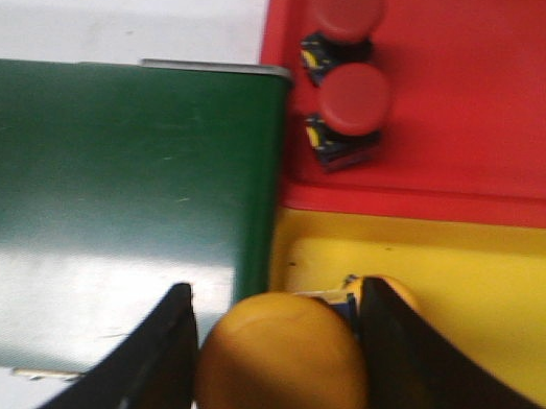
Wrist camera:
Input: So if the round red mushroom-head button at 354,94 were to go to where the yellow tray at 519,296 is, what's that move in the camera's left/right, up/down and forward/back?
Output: right by 10.3 cm; down by 11.0 cm; forward by 4.9 cm
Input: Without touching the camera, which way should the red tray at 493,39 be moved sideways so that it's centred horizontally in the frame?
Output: left
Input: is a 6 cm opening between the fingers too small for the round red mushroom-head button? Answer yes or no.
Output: no
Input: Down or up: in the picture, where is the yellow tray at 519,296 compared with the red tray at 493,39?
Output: down
